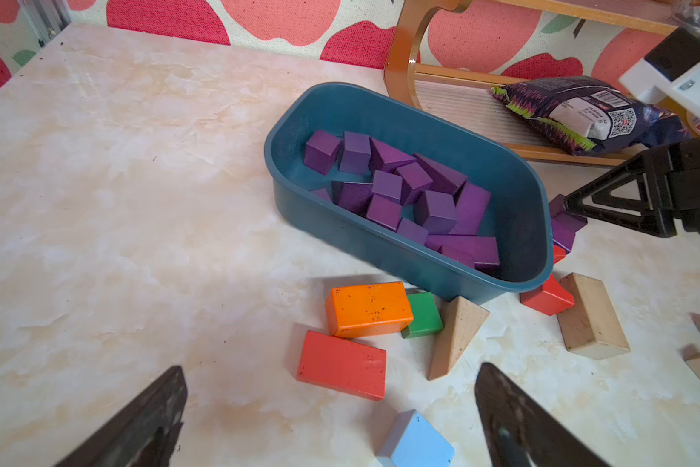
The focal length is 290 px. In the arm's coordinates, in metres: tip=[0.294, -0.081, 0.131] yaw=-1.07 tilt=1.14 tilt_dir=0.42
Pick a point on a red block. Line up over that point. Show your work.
Red block: at (342, 365)
Going straight down, the gripper lands at: (296, 415)
Offset right in the picture ≈ 0.028 m
Offset up in the picture ≈ 0.027 m
Picture right, in the arm's axes = (cos(yaw), sin(yaw)) = (cos(-1.07), sin(-1.07)) = (0.480, -0.877)
Picture up, in the arm's axes = (-sin(yaw), cos(yaw)) = (0.877, 0.480)
Move = offset right * picture right + offset up * picture up = 0.028 * (0.480, -0.877) + 0.027 * (0.877, 0.480) = (0.037, -0.012) m
Target = tip + move = (0.294, -0.081) + (0.037, -0.012) = (0.331, -0.093) m
Distance to move = sqrt(0.037^2 + (-0.012)^2) = 0.039 m
Already lined up (within 0.02 m)? 0.039 >= 0.02, so no
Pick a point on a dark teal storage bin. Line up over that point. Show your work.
Dark teal storage bin: at (336, 108)
Going straight down, the gripper lands at: (296, 415)
Offset right in the picture ≈ 0.023 m
Offset up in the picture ≈ 0.261 m
Picture right, in the arm's axes = (cos(yaw), sin(yaw)) = (cos(-1.07), sin(-1.07)) = (0.480, -0.877)
Picture up, in the arm's axes = (-sin(yaw), cos(yaw)) = (0.877, 0.480)
Move = offset right * picture right + offset up * picture up = 0.023 * (0.480, -0.877) + 0.261 * (0.877, 0.480) = (0.240, 0.105) m
Target = tip + move = (0.294, -0.081) + (0.240, 0.105) = (0.534, 0.024) m
Distance to move = sqrt(0.240^2 + 0.105^2) = 0.262 m
Already lined up (within 0.02 m)? 0.262 >= 0.02, so no
